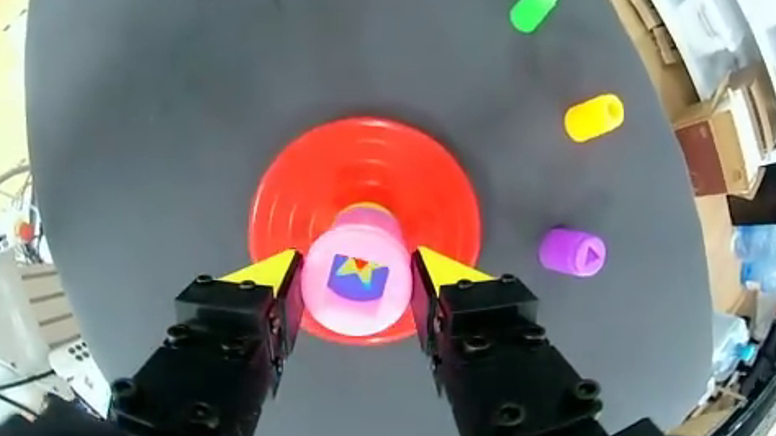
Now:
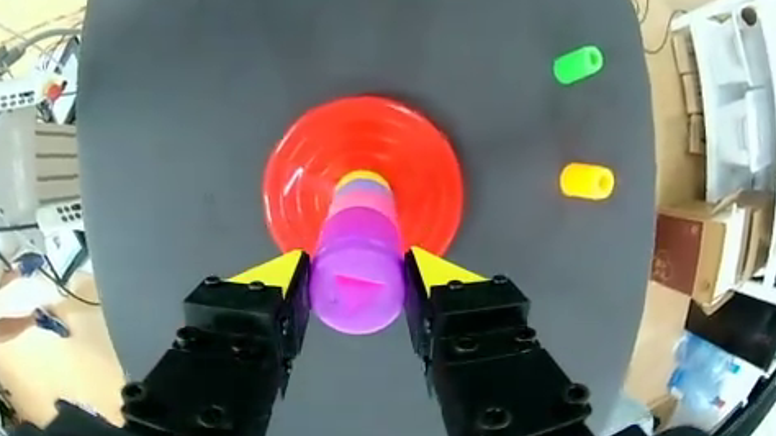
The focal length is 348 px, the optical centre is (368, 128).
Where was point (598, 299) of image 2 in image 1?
[653, 232]
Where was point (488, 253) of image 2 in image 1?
[524, 235]
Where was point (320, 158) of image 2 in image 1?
[302, 205]
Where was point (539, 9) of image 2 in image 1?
out of view
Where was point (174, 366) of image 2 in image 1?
on the gripper
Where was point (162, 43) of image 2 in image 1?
[107, 142]
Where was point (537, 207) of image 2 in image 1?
[555, 166]
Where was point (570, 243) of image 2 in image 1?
[603, 189]
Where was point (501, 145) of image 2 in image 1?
[491, 117]
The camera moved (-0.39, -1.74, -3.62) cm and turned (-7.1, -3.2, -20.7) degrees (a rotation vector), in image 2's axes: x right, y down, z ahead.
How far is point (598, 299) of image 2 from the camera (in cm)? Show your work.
Same point in image 1: (653, 232)
Lens distortion: too large to triangulate
Estimated depth ~ 28.7 cm
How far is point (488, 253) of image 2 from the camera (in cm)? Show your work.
Same point in image 1: (524, 235)
Lens distortion: too large to triangulate
Estimated depth ~ 29.5 cm
